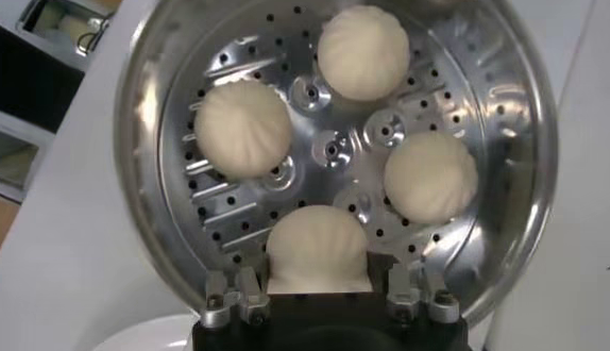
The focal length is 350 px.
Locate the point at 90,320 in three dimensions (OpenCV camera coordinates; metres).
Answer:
(-0.248, 0.168, 0.400)

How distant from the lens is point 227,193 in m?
0.29

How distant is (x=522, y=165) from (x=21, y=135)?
43.11 inches

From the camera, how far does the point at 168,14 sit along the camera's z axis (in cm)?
23.6

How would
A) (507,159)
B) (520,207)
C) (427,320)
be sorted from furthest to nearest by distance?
(507,159)
(520,207)
(427,320)

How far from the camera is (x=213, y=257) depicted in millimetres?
276

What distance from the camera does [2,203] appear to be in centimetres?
100.5

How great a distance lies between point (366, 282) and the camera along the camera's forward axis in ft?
0.74

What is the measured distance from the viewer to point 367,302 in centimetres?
15.6

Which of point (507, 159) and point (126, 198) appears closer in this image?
point (126, 198)

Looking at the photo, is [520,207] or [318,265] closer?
[318,265]

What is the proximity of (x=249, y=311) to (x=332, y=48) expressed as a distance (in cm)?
21.1

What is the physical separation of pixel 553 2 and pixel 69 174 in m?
0.69

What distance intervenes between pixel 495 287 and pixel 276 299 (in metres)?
0.15

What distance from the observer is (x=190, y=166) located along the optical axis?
286 mm

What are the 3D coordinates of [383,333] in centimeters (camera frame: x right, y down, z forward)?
(3.0, 6.1, 13.2)

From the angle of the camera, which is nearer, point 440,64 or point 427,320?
point 427,320

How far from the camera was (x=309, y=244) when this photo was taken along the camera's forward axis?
22.7 centimetres

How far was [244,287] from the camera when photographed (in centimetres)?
16.2

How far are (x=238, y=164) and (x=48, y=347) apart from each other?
0.34m

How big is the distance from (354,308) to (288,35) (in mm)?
241

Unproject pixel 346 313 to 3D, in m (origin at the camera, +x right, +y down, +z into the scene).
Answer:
(0.018, 0.059, 0.148)

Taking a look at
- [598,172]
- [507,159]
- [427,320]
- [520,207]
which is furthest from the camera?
[598,172]
